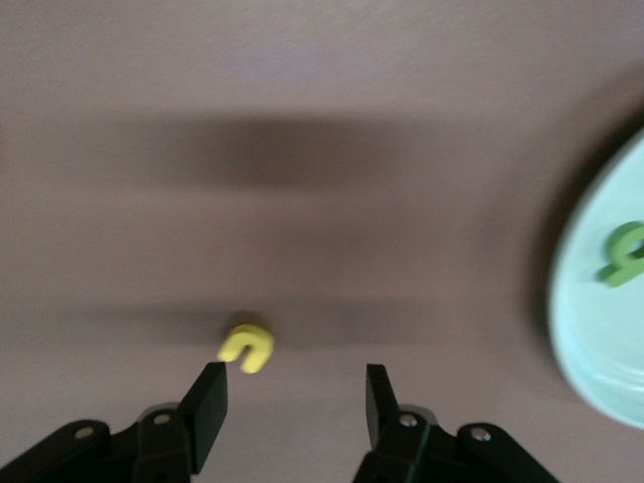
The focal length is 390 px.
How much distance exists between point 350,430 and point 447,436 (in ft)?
0.459

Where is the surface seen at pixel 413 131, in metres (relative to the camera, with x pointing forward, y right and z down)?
(0.173, 0.039, -0.050)

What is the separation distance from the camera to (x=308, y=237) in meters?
0.191

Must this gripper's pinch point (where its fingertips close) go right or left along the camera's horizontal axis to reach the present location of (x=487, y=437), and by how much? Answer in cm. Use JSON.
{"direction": "right", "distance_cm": 5.4}

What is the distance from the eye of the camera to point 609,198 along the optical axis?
17.6cm

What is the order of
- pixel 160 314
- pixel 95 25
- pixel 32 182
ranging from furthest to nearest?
pixel 160 314, pixel 32 182, pixel 95 25

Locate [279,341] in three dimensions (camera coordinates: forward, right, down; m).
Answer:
(0.214, -0.025, 0.054)

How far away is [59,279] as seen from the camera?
0.649 ft

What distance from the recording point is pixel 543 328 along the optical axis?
0.212 m

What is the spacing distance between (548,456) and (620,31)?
0.245m

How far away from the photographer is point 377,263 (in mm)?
197

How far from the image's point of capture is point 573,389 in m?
0.230

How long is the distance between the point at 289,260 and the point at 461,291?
9.1cm

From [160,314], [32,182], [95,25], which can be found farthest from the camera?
[160,314]

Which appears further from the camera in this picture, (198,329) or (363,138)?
(198,329)

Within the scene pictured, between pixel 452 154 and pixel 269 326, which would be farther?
pixel 269 326

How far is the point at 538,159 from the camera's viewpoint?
0.583ft

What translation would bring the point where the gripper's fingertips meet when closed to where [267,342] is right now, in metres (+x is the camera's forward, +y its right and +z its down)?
(0.042, -0.020, -0.007)

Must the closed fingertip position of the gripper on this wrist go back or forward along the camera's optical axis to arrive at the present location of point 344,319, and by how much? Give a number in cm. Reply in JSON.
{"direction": "forward", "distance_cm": 4.6}

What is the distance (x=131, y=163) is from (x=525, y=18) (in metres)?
0.180

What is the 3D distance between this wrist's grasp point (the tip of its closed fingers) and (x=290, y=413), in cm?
8.3

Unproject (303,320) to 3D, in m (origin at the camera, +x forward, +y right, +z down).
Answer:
(0.209, -0.011, 0.042)

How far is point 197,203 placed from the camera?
0.184m

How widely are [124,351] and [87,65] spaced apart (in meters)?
0.146

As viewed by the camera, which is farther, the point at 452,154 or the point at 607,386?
the point at 607,386

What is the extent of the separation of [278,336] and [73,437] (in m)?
0.118

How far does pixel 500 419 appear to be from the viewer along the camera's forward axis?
23.8 centimetres
